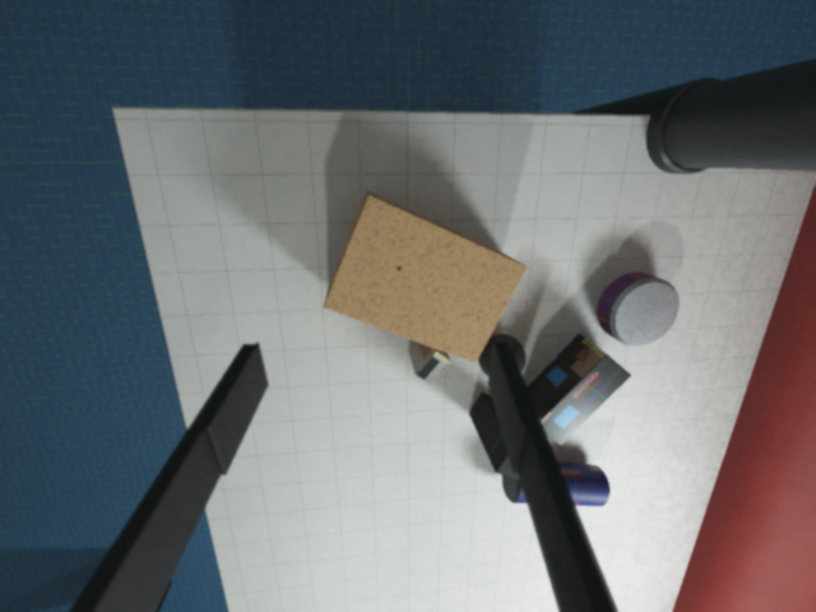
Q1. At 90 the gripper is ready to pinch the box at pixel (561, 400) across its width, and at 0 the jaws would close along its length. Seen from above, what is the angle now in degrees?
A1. 50

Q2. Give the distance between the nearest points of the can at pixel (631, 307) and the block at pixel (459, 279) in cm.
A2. 13.7

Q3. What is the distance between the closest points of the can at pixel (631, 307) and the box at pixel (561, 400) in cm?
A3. 2.1

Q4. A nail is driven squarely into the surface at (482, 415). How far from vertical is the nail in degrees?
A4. 90

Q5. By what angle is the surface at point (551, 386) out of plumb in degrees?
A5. 0

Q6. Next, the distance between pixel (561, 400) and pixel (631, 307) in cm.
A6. 13.1

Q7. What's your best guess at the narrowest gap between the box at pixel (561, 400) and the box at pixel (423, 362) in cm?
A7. 13.5

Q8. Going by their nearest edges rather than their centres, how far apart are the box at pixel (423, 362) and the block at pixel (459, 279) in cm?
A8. 0.6

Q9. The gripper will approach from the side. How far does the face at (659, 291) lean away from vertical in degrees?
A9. 90

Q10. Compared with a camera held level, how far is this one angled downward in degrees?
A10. 69

